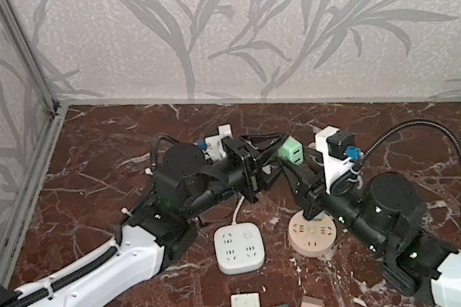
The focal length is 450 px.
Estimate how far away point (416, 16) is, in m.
1.09
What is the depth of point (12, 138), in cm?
110.9
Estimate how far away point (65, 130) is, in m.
1.19
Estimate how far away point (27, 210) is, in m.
1.05
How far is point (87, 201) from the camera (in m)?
1.04
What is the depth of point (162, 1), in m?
1.05
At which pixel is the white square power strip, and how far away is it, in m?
(240, 247), 0.935 m
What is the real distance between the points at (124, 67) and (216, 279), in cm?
61.1
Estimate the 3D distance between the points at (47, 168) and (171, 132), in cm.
31.5
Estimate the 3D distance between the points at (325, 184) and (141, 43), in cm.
69.3
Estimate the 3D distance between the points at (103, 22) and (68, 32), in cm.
9.1
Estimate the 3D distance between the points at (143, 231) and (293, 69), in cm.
73.9
